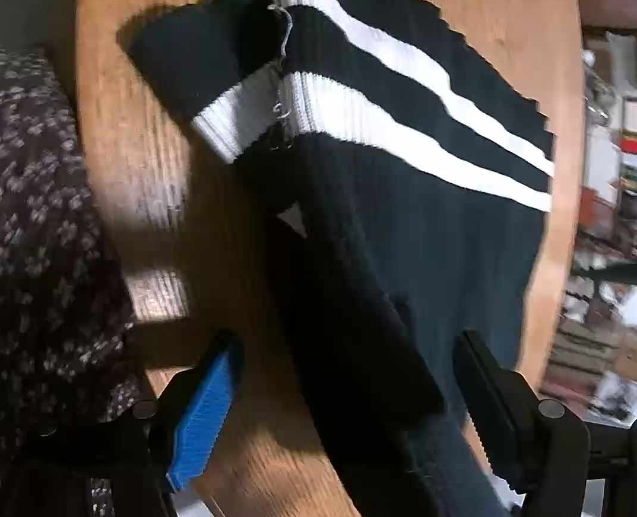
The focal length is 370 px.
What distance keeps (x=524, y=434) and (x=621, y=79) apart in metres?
2.447

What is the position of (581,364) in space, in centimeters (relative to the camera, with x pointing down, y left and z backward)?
(97.7, -225.1, -246.1)

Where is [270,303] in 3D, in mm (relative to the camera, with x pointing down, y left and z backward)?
(17, 18, -137)

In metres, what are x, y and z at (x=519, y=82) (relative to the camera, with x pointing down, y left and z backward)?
(-0.145, -0.164, -0.240)

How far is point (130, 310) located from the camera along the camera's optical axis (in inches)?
4.08

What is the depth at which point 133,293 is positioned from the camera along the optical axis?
10.4cm

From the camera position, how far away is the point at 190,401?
84 millimetres

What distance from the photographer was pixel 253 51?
9.6cm

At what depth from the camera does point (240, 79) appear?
9.7 centimetres

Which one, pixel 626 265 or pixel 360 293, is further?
pixel 626 265

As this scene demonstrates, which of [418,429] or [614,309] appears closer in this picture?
[418,429]

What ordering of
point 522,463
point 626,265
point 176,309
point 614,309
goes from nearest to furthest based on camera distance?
point 522,463
point 176,309
point 626,265
point 614,309

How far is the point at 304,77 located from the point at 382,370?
0.086 m

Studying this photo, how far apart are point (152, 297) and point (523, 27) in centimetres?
34.4

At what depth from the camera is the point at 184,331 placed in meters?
0.117

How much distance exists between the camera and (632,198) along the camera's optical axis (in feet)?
5.802

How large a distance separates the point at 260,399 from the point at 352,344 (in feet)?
0.214

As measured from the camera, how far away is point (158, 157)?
0.100 meters

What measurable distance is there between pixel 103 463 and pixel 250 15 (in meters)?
0.130

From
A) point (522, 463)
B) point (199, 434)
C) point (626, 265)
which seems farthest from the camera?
point (626, 265)

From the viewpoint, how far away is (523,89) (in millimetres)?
249

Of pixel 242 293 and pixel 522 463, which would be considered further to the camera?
pixel 242 293

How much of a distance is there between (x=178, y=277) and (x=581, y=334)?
3256 millimetres
